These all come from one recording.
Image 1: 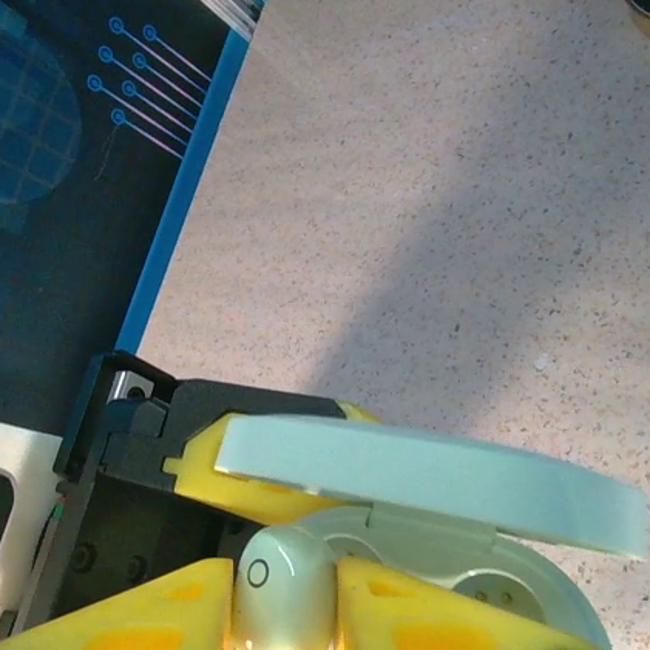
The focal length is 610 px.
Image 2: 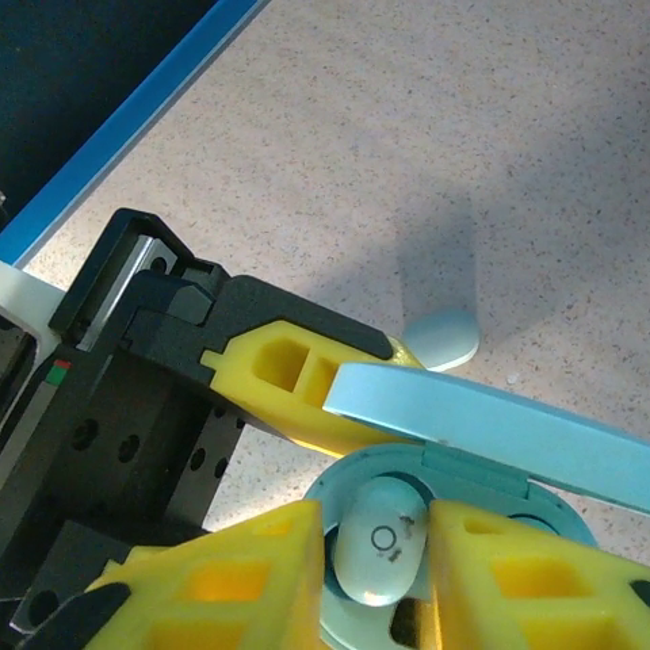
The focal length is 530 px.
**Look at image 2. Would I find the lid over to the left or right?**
right

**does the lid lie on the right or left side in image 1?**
right

